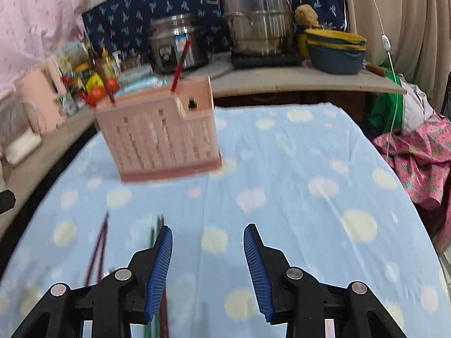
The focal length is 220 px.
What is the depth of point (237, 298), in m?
0.21
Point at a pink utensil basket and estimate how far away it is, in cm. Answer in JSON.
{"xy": [159, 133], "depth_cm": 32.5}
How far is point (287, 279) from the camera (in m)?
0.07
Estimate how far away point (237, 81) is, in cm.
66.0
